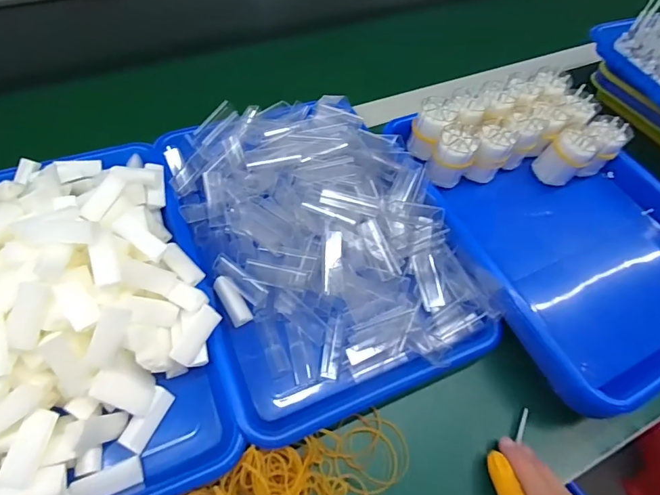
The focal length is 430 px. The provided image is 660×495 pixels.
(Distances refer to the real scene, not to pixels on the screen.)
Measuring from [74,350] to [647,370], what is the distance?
0.453m

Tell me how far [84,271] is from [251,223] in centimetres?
15.1

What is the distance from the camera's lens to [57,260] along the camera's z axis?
292 millimetres

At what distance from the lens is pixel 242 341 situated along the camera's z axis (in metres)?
0.383

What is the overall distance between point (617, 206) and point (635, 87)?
19.1 cm

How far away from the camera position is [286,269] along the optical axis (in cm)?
39.3

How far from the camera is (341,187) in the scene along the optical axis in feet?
1.404

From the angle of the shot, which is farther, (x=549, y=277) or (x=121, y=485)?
(x=549, y=277)

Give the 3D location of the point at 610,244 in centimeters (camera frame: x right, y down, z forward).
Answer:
(31.8, -0.7, 53.8)

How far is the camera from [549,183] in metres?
0.512

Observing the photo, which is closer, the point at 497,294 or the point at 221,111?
the point at 497,294

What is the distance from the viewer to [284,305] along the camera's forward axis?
390mm

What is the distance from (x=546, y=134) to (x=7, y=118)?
147.0cm

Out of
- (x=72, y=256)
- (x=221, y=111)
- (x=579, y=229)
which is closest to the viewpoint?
(x=72, y=256)

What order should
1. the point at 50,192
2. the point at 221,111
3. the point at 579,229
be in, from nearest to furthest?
the point at 50,192 → the point at 221,111 → the point at 579,229

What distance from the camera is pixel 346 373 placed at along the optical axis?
0.387 meters

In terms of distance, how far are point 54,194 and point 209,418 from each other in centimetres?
22.4

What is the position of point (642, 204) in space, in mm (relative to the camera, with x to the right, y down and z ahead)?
(341, -51, 516)

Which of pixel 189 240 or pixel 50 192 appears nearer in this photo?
pixel 50 192

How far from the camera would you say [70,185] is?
40.1 centimetres

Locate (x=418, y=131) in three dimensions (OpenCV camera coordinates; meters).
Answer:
(0.093, -0.128, 0.468)

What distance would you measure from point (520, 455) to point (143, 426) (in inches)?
11.38

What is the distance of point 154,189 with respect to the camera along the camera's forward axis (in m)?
0.407
